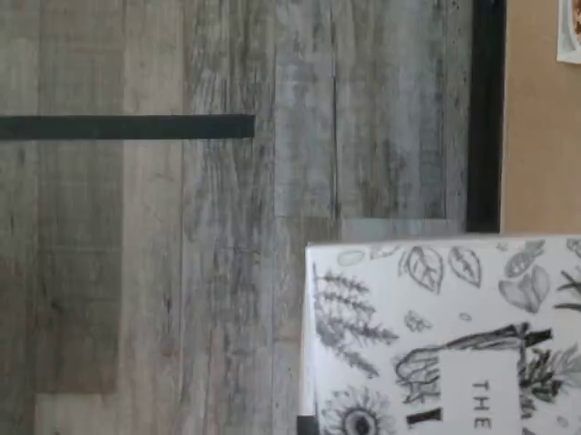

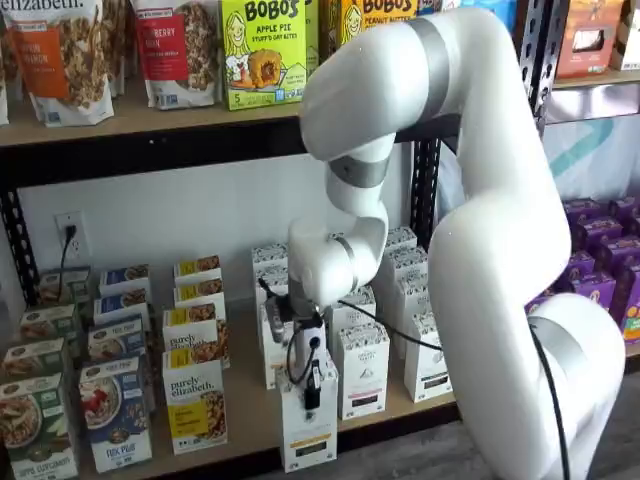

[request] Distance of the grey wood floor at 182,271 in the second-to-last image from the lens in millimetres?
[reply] 430 millimeters
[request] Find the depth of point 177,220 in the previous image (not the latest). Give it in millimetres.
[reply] 430 millimeters
